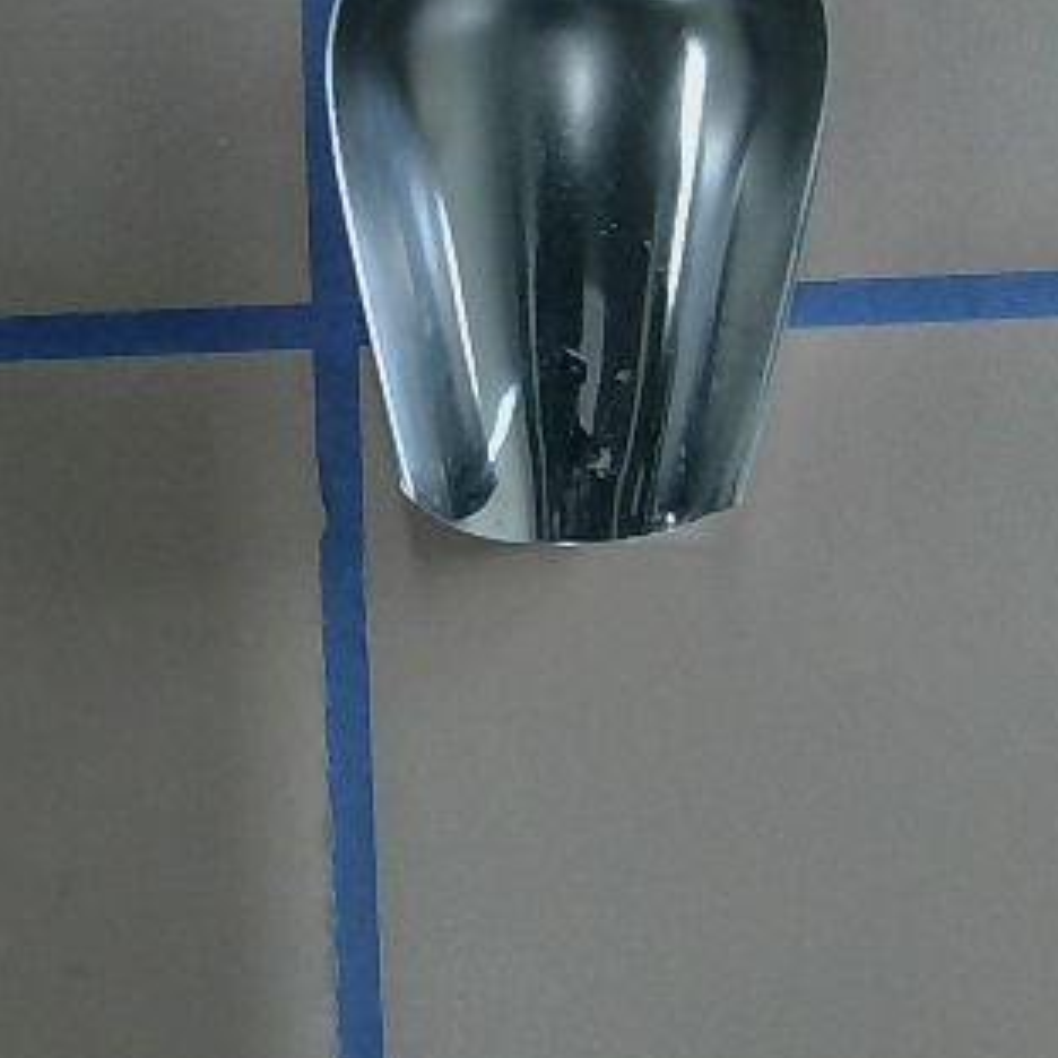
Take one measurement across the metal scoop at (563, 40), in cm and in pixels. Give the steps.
Physical size ≈ 9.5 cm
Edges: (330, 40), (829, 40)
Apparent size = 829 - 330 = 499 px
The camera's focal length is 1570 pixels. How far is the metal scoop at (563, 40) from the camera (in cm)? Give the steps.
Distance = focal length × physical size / apparent size = 1570 × 9.5 / 499 = 29.9 cm
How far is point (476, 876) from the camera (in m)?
0.341
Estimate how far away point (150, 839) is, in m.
0.344
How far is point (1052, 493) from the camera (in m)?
0.336
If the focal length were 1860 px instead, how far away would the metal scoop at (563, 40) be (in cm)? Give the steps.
Distance = focal length × physical size / apparent size = 1860 × 9.5 / 499 = 35.4 cm
